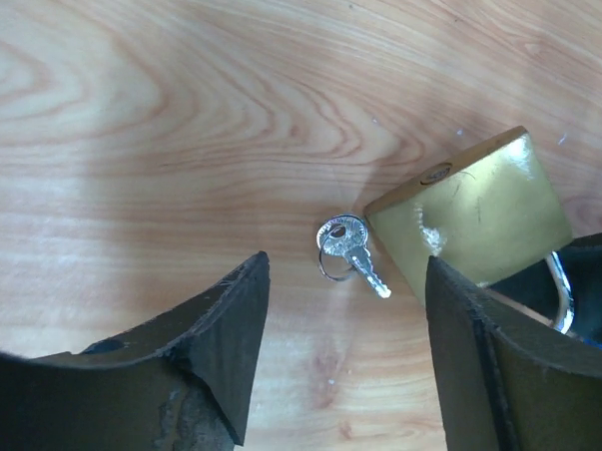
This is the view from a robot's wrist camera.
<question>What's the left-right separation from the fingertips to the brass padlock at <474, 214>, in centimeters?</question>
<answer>4.8 centimeters to the right</answer>
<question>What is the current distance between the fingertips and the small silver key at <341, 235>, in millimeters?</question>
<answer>20 millimeters</answer>
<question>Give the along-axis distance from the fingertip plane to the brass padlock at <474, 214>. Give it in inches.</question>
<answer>0.9 inches</answer>
